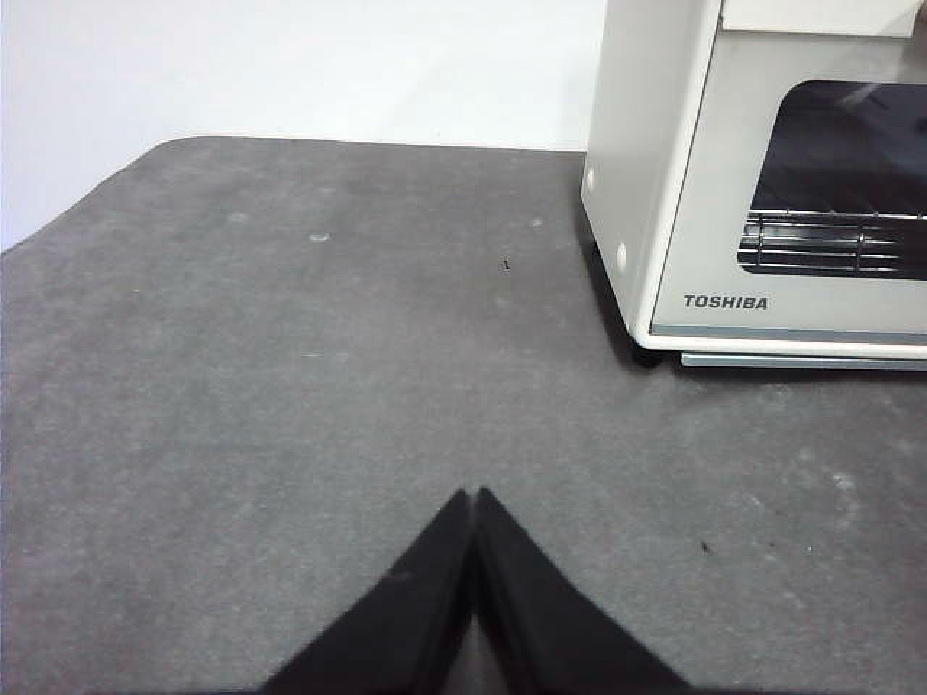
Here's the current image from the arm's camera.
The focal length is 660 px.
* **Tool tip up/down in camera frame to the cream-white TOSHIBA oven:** Up
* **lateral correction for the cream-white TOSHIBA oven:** Right
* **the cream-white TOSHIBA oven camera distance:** 292 mm
